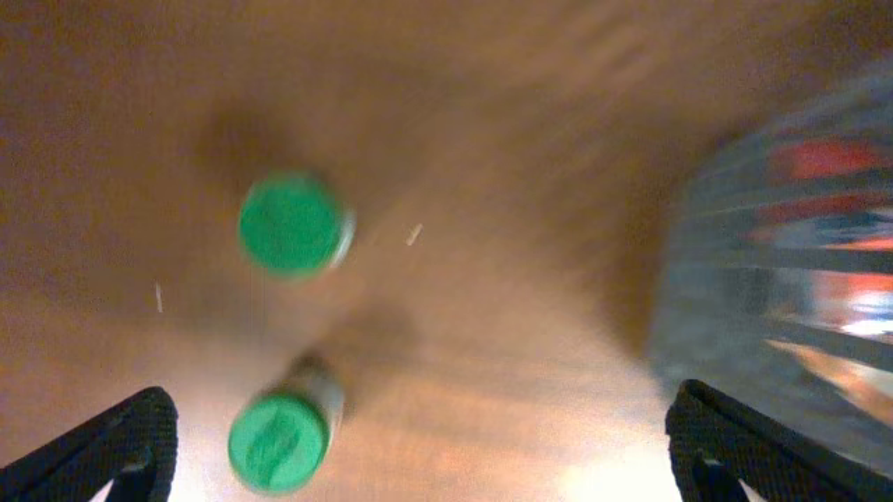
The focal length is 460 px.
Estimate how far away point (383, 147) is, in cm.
40.0
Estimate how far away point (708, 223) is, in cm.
40.6
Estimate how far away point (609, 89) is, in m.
0.405
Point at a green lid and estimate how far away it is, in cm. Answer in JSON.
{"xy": [281, 430], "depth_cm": 31.4}
